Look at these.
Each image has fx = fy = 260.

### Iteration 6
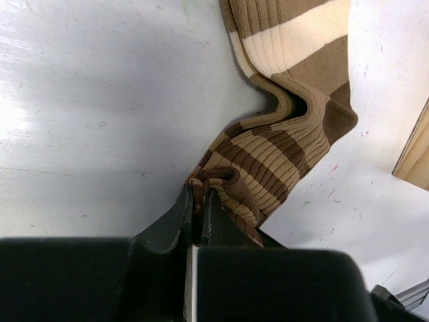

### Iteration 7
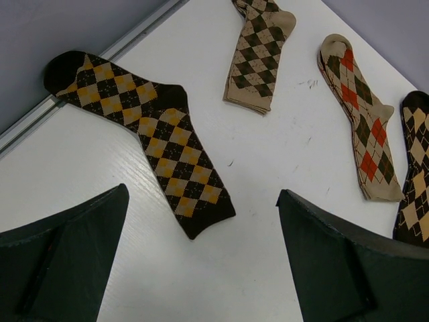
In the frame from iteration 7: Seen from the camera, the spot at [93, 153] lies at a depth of 34 centimetres.
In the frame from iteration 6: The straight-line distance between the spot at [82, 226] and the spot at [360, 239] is 30 centimetres.
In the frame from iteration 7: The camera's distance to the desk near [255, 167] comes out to 39 centimetres.
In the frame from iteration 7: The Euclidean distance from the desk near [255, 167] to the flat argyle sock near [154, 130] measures 16 centimetres.
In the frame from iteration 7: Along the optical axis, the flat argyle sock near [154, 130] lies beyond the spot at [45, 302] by 27 centimetres.
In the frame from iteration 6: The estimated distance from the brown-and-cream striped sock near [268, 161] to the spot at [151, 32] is 9 centimetres.
